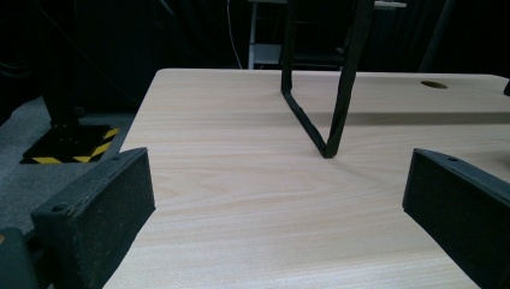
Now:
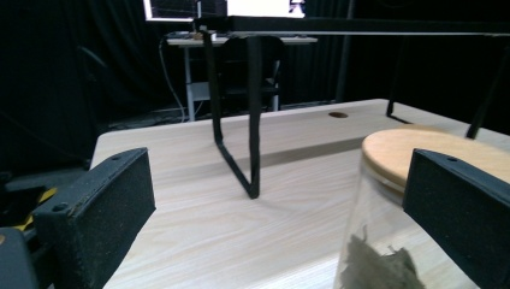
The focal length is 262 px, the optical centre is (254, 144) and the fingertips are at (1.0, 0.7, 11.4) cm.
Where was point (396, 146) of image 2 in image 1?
out of view
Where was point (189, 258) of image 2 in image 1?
[242, 211]
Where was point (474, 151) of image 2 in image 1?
out of view
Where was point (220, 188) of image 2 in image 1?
[286, 139]
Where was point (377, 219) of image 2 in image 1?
out of view
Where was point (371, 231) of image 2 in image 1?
out of view
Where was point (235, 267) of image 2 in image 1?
[301, 236]
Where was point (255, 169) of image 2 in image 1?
[336, 126]
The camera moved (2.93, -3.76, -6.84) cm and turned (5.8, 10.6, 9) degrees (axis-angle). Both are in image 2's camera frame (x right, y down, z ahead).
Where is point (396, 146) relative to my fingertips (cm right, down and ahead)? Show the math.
Same point in image 1: out of view, so can't triangulate
Depth by eye ≈ 13.0 cm
Right of the camera = (x − centre x) × depth ÷ focal length = (396 − 254) × 13.0 ÷ 262 = 7.0 cm
Down from the camera = (y − centre y) × depth ÷ focal length = (146 − 144) × 13.0 ÷ 262 = 0.1 cm
Offset = (right, down, depth) − fingertips = (7.0, 0.1, 13.0) − (1.0, 0.7, 11.4) = (6.0, -0.6, 1.6) cm
Is that point where the fingertips would close? no
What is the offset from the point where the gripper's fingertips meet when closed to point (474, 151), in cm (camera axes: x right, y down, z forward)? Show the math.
Same point in image 1: out of view, so can't triangulate
Depth by eye ≈ 12.7 cm
Right of the camera = (x − centre x) × depth ÷ focal length = (474 − 254) × 12.7 ÷ 262 = 10.7 cm
Down from the camera = (y − centre y) × depth ÷ focal length = (151 − 144) × 12.7 ÷ 262 = 0.3 cm
Offset = (right, down, depth) − fingertips = (10.7, 0.3, 12.7) − (1.0, 0.7, 11.4) = (9.7, -0.4, 1.3) cm
Is that point where the fingertips would close? no
